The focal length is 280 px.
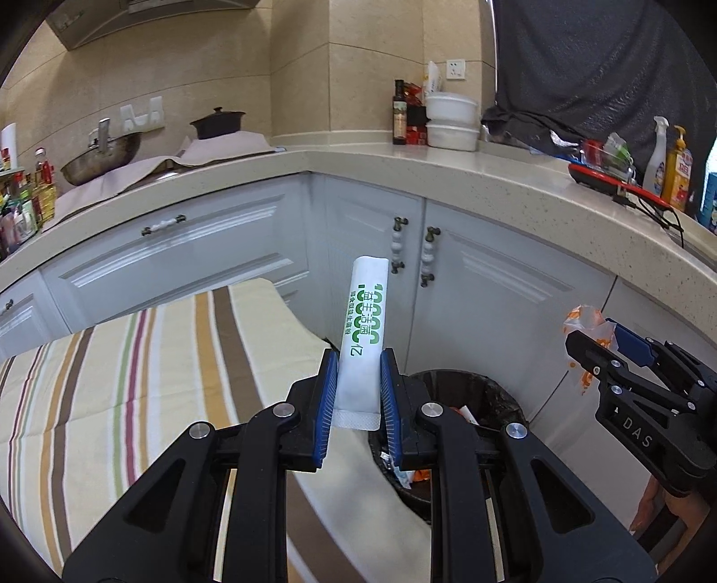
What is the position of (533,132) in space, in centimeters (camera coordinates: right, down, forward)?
(53.6, -48.5, 62.7)

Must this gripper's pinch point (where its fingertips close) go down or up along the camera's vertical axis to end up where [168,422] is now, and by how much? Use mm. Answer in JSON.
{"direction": "down", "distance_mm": 100}

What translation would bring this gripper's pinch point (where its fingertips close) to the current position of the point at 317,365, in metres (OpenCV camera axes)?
(-0.045, 0.047, 0.159)

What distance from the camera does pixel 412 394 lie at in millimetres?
87

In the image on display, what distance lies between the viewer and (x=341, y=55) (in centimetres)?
64.0

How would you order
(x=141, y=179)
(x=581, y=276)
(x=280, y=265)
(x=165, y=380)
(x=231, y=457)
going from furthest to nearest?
(x=280, y=265) > (x=141, y=179) > (x=581, y=276) > (x=165, y=380) > (x=231, y=457)

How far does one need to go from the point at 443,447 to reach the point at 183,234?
70.3 cm

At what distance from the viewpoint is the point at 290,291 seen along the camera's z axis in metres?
0.866

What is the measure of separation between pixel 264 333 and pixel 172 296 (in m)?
0.459

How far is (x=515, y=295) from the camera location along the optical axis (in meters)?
0.383

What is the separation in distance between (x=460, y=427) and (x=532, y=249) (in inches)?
14.02

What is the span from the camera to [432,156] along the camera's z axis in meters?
0.508

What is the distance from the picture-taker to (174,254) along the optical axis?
57.0cm

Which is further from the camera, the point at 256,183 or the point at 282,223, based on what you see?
the point at 282,223

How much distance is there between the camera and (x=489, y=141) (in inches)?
30.69

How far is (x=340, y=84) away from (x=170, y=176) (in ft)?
1.886

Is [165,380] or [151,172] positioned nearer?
[165,380]

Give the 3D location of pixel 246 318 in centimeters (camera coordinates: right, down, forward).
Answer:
(-15.6, 4.0, 35.7)

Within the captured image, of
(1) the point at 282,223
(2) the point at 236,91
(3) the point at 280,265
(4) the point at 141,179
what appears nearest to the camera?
(4) the point at 141,179

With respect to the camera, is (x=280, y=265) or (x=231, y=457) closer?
(x=231, y=457)

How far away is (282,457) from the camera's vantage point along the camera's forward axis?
0.206ft

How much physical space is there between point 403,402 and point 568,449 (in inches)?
20.59

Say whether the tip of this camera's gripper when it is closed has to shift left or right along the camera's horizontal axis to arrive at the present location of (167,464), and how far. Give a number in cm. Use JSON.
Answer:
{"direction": "left", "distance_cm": 5.0}

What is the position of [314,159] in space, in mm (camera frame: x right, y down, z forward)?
(-117, -334, 648)

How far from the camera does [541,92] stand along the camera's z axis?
0.598 metres

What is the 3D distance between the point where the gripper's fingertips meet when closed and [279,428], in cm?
6.5

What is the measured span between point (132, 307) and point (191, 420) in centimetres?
52.9
